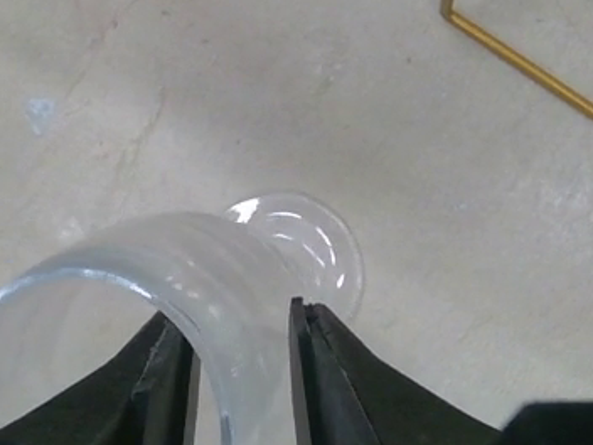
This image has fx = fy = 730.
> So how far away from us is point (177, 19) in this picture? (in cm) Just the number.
30.0
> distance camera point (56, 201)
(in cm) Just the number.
32.3
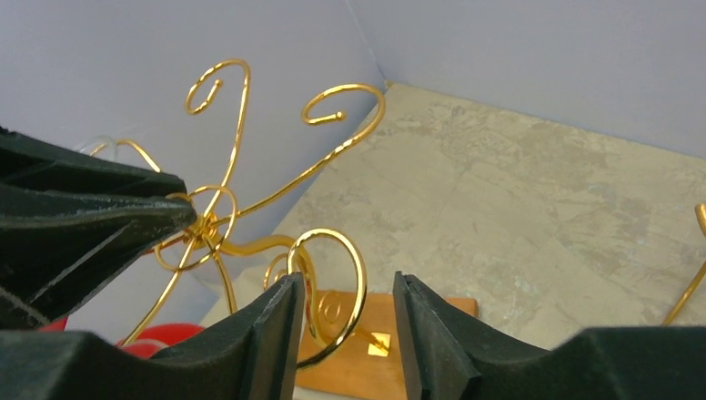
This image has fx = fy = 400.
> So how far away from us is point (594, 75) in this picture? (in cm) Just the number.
43.8
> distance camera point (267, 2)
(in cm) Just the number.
52.7
